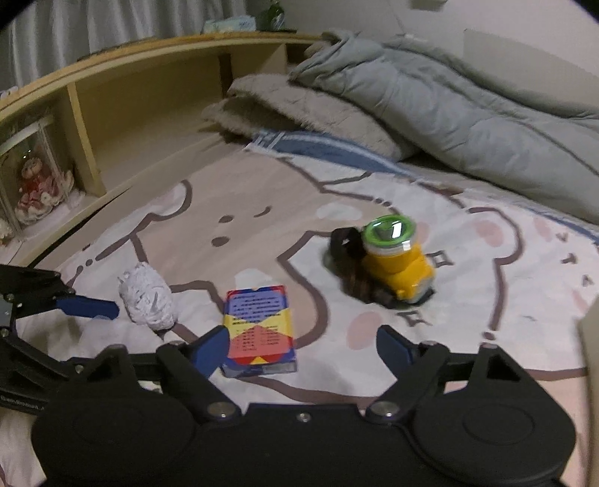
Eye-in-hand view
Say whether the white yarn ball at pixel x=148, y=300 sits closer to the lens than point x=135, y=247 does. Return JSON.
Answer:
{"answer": true}
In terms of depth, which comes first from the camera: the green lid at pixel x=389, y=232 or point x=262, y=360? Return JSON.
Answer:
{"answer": "point x=262, y=360"}
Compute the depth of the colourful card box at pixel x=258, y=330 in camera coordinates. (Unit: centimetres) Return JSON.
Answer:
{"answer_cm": 23.0}
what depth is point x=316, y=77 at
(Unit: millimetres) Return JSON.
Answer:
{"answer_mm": 491}
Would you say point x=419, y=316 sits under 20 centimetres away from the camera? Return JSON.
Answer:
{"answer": false}
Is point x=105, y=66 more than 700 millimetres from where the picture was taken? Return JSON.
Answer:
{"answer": false}
